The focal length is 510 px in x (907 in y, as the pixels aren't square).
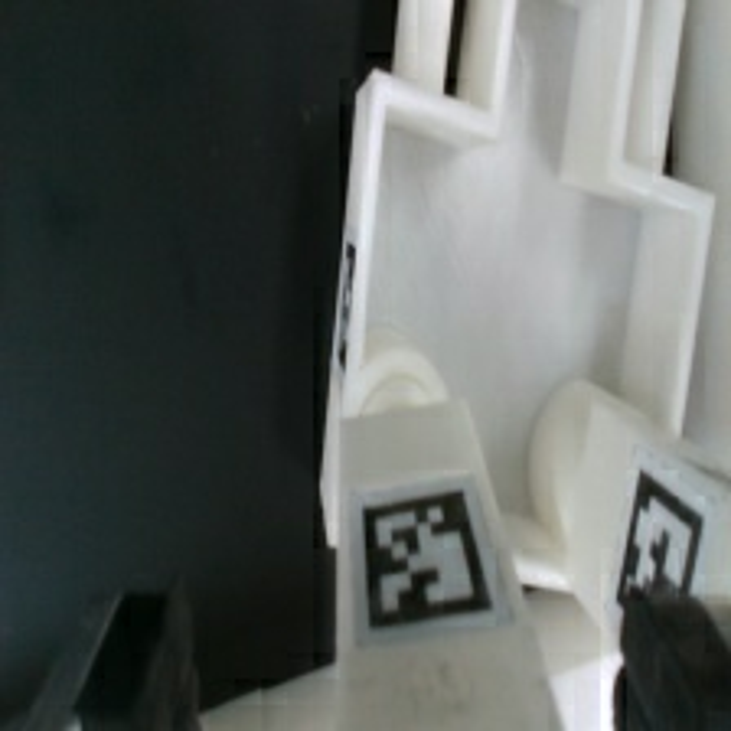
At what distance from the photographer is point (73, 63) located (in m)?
0.135

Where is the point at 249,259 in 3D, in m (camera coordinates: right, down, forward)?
(-0.035, -0.016, 0.147)

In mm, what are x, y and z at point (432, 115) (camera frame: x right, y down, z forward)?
(15, -33, 123)

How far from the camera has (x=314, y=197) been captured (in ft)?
0.488

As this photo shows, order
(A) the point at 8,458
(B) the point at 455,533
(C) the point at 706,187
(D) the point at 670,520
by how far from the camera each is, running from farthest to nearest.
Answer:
(C) the point at 706,187, (A) the point at 8,458, (D) the point at 670,520, (B) the point at 455,533

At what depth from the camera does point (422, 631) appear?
7.5 centimetres

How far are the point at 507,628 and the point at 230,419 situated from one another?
98 millimetres

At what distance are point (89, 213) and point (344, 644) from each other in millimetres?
106

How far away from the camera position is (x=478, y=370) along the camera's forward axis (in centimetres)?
15.9

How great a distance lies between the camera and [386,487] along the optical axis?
9.5 centimetres

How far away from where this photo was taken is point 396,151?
14.9cm

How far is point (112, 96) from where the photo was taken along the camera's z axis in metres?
0.137

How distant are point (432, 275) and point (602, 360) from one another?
0.193ft

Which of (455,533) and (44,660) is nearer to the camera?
(455,533)

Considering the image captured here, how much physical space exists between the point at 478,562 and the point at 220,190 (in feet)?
0.317

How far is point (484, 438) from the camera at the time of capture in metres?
0.161

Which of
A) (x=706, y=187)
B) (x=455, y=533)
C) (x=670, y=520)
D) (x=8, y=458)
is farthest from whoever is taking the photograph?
(x=706, y=187)

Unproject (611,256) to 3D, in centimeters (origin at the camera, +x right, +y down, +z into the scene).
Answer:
(7.6, -1.8, 16.4)

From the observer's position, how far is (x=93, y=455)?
14.4 cm

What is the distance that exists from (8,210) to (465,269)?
125mm

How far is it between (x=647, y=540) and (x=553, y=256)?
0.062m

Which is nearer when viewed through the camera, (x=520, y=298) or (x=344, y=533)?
(x=344, y=533)

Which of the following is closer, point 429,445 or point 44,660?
point 429,445
